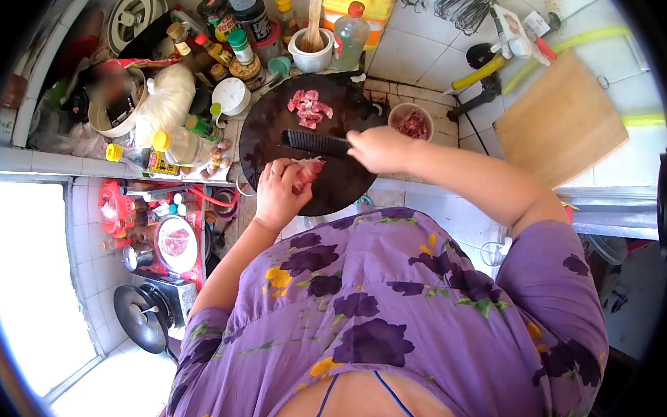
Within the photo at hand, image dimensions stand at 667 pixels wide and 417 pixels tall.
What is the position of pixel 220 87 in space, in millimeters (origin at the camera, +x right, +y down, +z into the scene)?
(-244, -261, 395)

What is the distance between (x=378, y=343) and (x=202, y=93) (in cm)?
53.5

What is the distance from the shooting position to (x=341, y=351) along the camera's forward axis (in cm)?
16.5

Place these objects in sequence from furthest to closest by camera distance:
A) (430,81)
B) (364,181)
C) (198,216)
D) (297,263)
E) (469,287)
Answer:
(198,216) > (430,81) > (364,181) > (297,263) > (469,287)

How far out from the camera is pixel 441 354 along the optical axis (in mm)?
133

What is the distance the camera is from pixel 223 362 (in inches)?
6.81

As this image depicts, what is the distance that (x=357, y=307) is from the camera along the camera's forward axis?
20.1 cm

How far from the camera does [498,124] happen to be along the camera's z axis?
1.469ft

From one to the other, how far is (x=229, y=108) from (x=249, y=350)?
435mm

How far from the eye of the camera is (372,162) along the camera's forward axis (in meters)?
0.377

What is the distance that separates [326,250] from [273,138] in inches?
11.62

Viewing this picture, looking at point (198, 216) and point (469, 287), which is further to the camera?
point (198, 216)

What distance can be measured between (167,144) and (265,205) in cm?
23.9

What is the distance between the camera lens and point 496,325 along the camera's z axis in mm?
126

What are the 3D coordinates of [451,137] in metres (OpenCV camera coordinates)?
(0.475, -0.283, 0.789)

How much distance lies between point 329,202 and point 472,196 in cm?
28.2

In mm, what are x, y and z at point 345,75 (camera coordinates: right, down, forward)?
(30, -334, 504)

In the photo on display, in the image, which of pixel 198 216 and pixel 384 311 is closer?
pixel 384 311

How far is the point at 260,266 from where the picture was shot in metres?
0.270

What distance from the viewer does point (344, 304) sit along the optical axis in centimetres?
20.6

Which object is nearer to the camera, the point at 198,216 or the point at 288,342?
the point at 288,342

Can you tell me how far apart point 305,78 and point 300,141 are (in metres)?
0.179

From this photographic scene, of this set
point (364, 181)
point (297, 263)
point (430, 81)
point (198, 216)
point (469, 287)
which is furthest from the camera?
point (198, 216)
